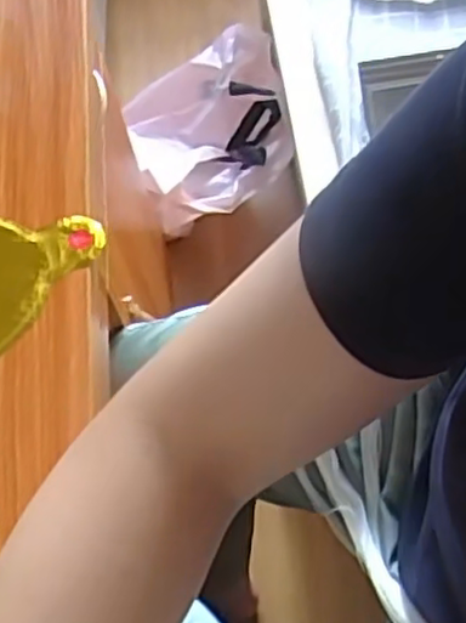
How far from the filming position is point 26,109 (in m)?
0.590

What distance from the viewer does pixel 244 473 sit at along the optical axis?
37.1 centimetres

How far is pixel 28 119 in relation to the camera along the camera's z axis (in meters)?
0.587

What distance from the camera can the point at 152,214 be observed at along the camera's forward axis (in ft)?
3.865

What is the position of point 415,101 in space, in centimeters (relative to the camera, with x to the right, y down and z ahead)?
(6.9, -7.9, 29.7)

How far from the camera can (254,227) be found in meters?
1.310

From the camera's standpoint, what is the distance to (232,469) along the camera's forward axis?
369mm

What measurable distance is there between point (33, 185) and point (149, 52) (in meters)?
1.225

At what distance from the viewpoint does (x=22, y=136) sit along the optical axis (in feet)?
1.922

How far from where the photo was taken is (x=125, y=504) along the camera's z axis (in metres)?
0.351

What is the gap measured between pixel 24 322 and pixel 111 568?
0.671 feet

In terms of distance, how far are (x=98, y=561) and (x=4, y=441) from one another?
0.490ft

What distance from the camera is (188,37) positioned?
1.706 metres

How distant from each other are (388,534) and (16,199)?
0.381 m

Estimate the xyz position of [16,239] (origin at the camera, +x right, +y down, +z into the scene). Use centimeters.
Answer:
(-13.5, -4.6, 53.2)

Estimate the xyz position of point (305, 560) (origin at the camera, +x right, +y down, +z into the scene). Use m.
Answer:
(0.093, 0.312, 1.030)
